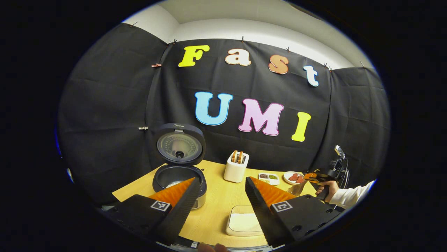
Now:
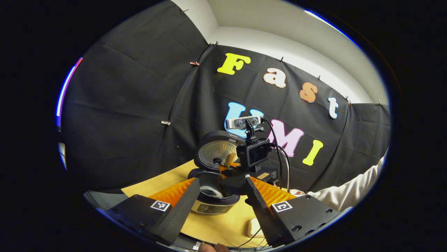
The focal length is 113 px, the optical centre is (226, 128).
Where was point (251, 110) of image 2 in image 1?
[219, 95]
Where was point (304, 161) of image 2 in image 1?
[293, 137]
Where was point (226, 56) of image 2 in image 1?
[185, 50]
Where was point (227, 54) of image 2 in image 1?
[185, 48]
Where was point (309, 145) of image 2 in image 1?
[294, 119]
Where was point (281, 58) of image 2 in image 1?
[242, 38]
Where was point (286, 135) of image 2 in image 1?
[263, 112]
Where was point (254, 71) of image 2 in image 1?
[214, 56]
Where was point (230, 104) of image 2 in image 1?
[197, 94]
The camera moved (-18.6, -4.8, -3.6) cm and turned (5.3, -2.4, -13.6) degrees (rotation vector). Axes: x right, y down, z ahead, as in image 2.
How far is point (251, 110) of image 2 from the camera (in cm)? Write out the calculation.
Same point in image 1: (219, 95)
Lens distortion: too large to triangulate
Estimated depth: about 100.1 cm
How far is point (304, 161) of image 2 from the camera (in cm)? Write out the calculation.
Same point in image 1: (293, 137)
Lens distortion: too large to triangulate
Estimated depth: about 89.1 cm
